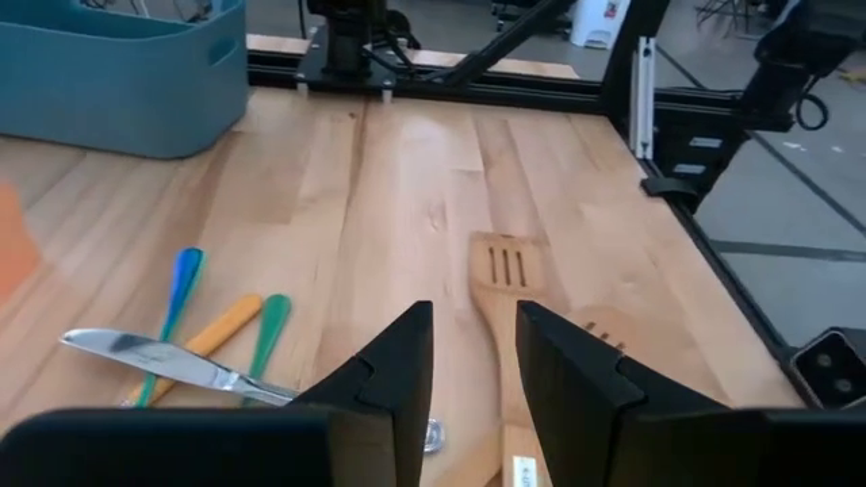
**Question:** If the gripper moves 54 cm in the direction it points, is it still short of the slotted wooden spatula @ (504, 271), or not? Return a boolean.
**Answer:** false

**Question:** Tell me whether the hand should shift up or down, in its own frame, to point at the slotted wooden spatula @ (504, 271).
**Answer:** down

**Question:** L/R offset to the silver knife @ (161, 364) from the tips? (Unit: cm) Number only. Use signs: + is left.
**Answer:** +17.2

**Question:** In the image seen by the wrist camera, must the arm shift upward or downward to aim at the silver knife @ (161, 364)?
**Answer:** down

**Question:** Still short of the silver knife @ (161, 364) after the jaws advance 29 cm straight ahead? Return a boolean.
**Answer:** false

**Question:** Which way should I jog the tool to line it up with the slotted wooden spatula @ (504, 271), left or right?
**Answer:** right

